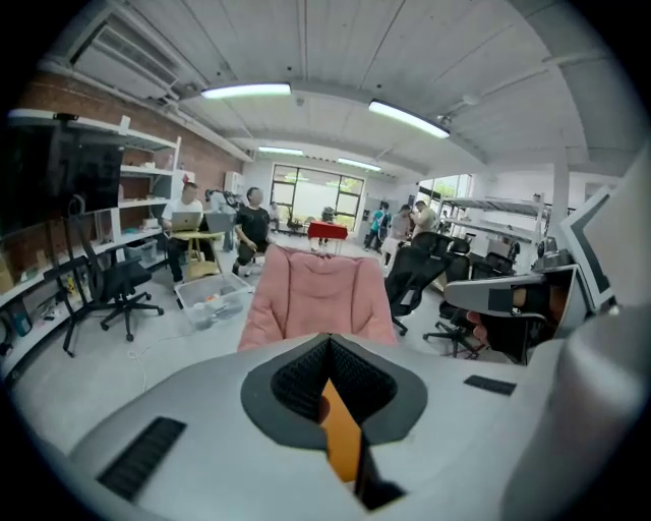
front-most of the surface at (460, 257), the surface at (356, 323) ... the surface at (356, 323)
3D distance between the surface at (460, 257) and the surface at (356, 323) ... 1.6 metres
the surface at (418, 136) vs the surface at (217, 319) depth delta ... 1.2 metres
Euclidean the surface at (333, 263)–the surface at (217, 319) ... 1.3 metres
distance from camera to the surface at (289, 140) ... 3.4 metres
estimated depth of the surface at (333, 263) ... 0.8 metres
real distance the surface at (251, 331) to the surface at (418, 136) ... 4.0 metres
